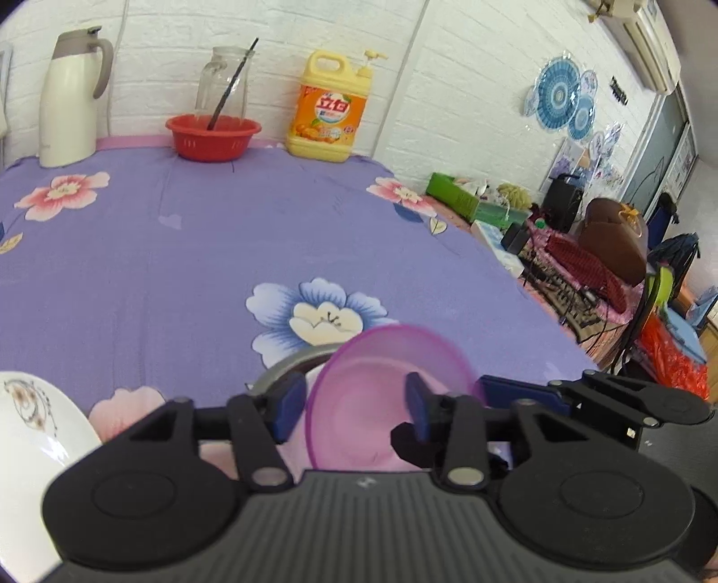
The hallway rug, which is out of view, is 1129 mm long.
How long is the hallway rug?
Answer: The hallway rug is 1129 mm long.
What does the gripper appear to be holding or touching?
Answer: It appears to be holding a translucent pink-purple cup between its jaws.
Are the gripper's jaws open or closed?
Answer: Partly open, around a cup
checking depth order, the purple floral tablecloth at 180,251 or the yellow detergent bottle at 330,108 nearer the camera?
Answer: the purple floral tablecloth
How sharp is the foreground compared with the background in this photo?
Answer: The foreground is blurrier.
